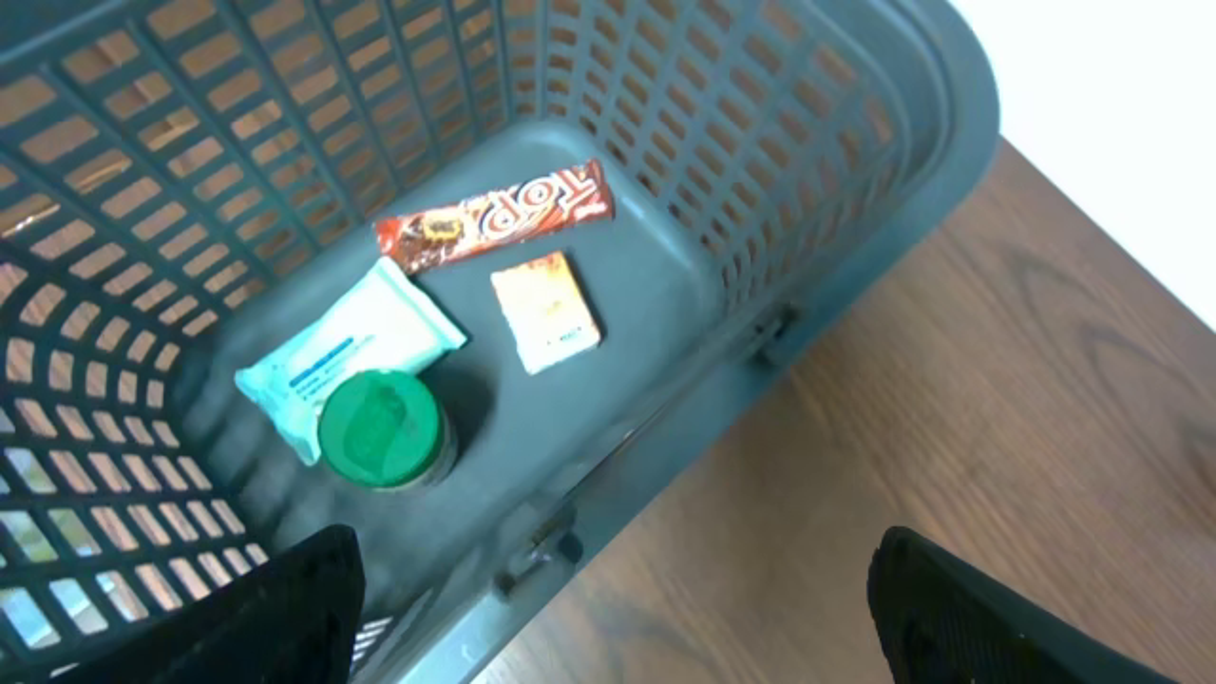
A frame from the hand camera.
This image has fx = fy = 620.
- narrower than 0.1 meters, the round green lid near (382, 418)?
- yes
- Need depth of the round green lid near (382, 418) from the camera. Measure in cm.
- roughly 34.4 centimeters
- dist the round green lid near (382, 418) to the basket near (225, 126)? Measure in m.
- roughly 0.173 meters
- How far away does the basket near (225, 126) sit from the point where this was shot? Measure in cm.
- roughly 31.7 centimeters
